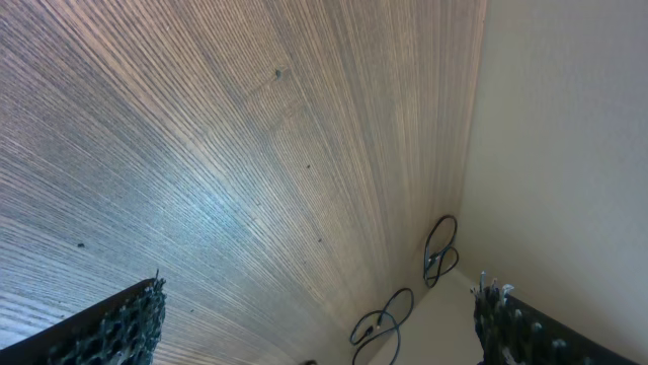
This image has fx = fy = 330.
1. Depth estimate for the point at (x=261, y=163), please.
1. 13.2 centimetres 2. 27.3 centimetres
2
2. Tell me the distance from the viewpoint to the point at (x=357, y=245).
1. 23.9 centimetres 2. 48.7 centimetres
2
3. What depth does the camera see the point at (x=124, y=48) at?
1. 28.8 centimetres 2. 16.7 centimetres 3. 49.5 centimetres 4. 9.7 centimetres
2
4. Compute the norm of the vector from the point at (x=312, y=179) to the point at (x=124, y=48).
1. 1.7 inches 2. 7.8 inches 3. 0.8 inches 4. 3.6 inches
2
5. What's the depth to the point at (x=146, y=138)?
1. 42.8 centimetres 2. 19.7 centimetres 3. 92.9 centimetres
2
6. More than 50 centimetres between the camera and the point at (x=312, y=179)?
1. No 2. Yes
1
